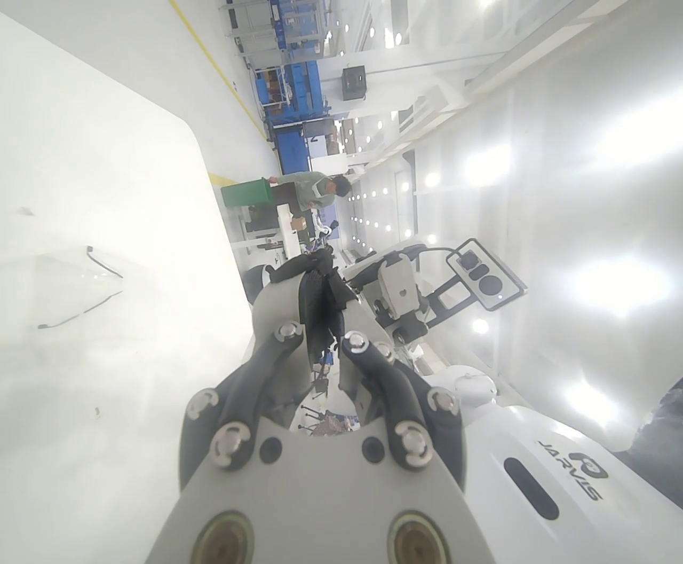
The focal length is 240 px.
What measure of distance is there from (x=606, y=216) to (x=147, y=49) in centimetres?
533.1

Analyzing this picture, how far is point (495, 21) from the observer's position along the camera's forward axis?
398.7 centimetres

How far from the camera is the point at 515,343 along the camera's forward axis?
4681 millimetres

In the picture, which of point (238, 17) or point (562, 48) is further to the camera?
point (238, 17)

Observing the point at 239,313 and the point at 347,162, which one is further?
the point at 347,162

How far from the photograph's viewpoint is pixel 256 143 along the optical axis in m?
4.595

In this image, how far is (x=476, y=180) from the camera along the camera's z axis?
15.888 feet

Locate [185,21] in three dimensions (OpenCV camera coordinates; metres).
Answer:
(-1.425, -2.581, 2.382)

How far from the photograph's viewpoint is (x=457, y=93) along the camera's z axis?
15.621 ft

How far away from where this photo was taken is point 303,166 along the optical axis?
6609mm

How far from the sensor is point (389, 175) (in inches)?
280.08

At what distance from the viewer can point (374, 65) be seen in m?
5.051

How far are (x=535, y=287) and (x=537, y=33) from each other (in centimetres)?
377.9

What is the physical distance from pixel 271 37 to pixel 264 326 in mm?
5975

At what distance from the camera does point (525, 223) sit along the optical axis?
414.4cm

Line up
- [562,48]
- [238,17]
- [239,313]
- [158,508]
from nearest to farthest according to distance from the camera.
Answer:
[158,508]
[239,313]
[562,48]
[238,17]

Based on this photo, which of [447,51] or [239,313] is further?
[447,51]

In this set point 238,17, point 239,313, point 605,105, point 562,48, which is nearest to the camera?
point 239,313

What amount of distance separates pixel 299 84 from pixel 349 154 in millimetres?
2283

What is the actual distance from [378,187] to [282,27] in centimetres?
414.7

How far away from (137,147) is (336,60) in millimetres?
6502

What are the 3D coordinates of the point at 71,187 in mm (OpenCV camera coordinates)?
(-293, -106, 271)

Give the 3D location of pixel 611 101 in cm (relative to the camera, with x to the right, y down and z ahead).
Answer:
(356.9, -225.6, 300.6)
